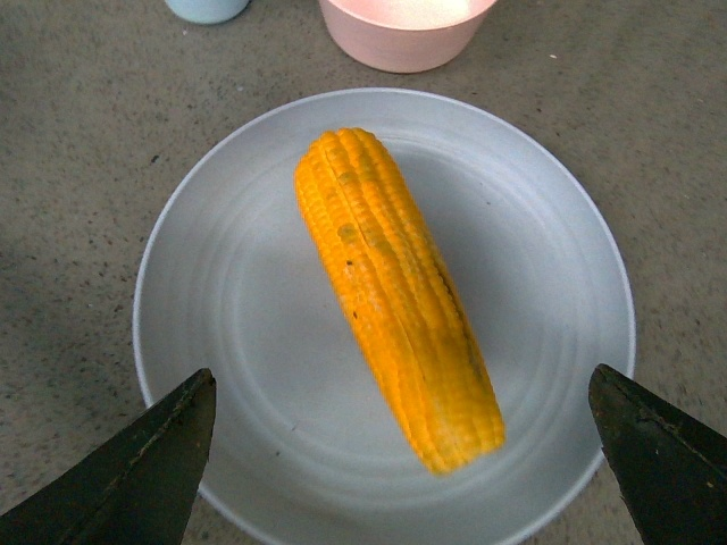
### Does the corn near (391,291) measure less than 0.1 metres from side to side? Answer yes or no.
Yes

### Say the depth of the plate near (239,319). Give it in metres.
0.216 metres

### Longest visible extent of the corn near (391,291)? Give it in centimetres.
14.8 centimetres

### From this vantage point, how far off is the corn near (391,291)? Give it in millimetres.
179 millimetres

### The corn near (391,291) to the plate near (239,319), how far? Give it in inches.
3.2 inches

